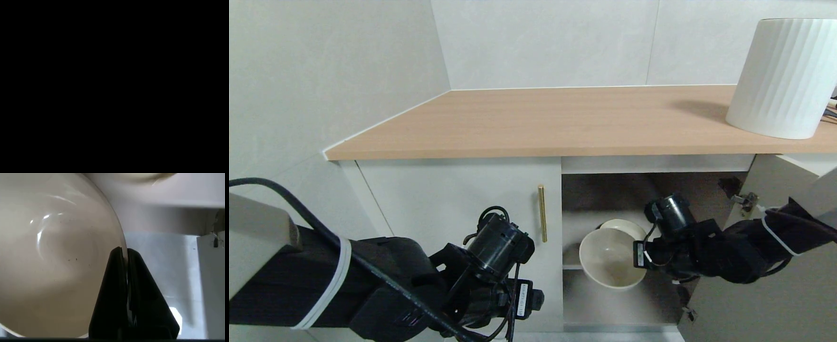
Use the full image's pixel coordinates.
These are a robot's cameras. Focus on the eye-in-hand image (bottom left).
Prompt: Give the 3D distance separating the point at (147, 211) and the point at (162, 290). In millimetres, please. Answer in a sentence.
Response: The distance separating the point at (147, 211) and the point at (162, 290) is roughly 329 mm.

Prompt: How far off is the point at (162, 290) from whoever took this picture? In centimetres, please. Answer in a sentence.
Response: Measured from the camera, the point at (162, 290) is 63.6 cm away.

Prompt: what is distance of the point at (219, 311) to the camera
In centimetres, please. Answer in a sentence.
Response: From the lens, the point at (219, 311) is about 41.4 cm away.

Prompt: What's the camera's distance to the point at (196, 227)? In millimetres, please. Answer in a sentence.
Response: From the lens, the point at (196, 227) is about 491 mm away.

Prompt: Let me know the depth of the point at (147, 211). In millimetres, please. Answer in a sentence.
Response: The distance between the lens and the point at (147, 211) is 510 mm.

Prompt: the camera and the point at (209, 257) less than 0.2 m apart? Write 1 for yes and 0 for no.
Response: 0

